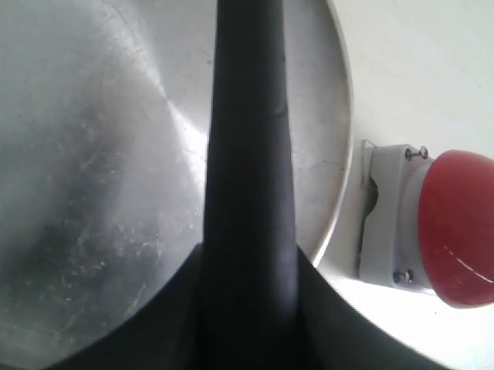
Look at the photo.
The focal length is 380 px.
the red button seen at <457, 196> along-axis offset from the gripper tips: 0.080m
